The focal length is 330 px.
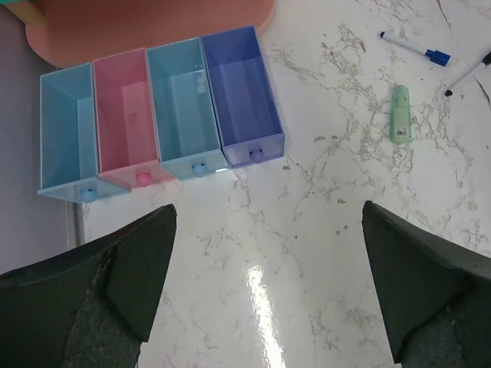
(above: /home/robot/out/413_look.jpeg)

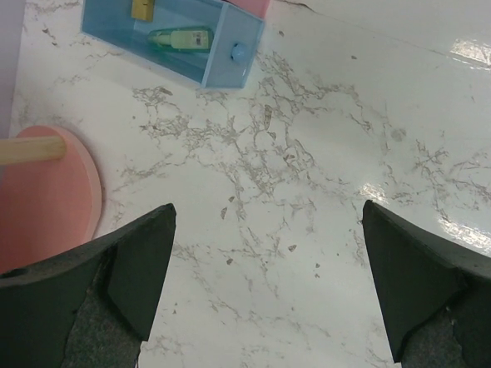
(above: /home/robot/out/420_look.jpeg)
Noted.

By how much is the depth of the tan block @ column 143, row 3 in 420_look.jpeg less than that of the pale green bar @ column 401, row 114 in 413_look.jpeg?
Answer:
7.4 cm.
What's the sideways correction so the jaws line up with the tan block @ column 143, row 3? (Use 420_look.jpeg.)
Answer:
Left by 14.2 cm.
